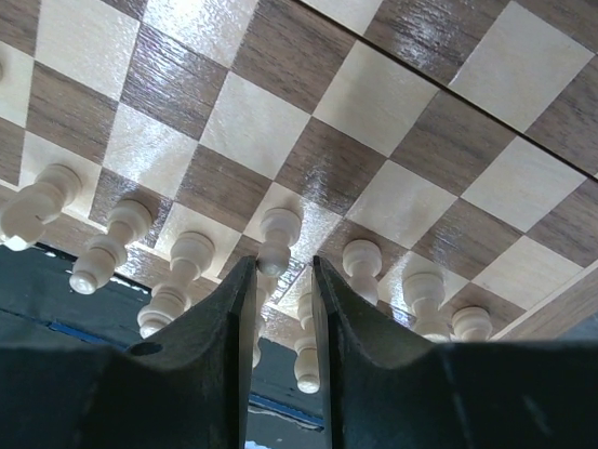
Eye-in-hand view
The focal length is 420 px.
Prompt: How far is the surface at x=234, y=81 from me, looking through this camera?
Response: Roughly 13.7 cm.

Prompt: What's the spatial distance between the cream pawn at x=278, y=230 and the surface at x=267, y=405?
Response: Roughly 17.3 cm.

Prompt: Of the two, the surface at x=267, y=405 and the cream pawn at x=278, y=230, which is closest to the camera?
Response: The cream pawn at x=278, y=230.

Prompt: Give me the depth of the surface at x=389, y=329.
Response: Roughly 8.6 cm.

Prompt: depth of the surface at x=20, y=55
Response: Roughly 13.8 cm.

